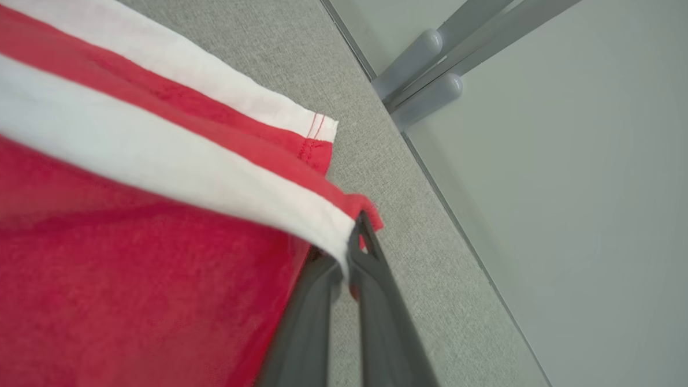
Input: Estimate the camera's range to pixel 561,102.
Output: 33.0cm.
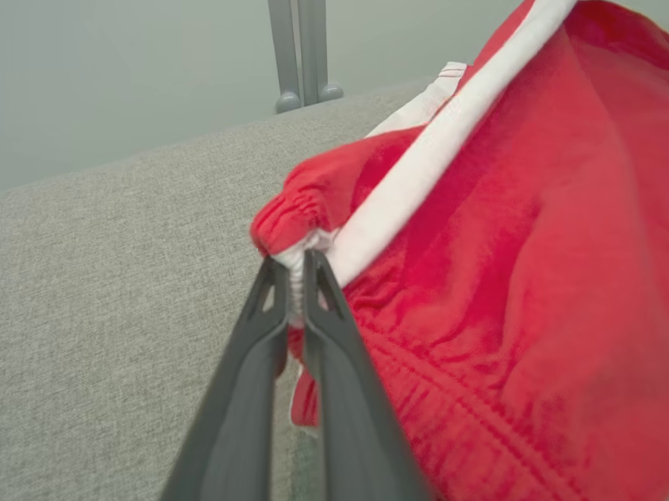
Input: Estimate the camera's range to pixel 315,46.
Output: 56.0cm.
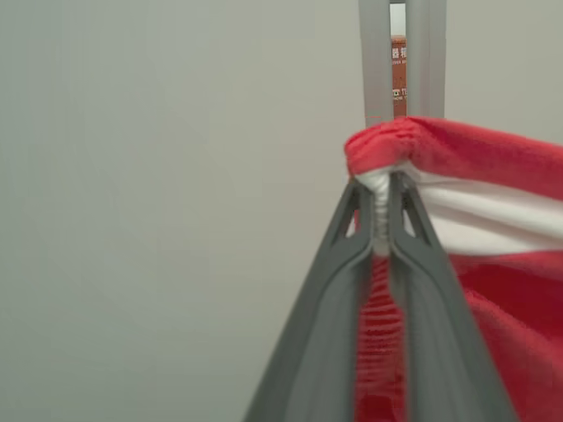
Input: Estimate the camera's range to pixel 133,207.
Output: 40.5cm.
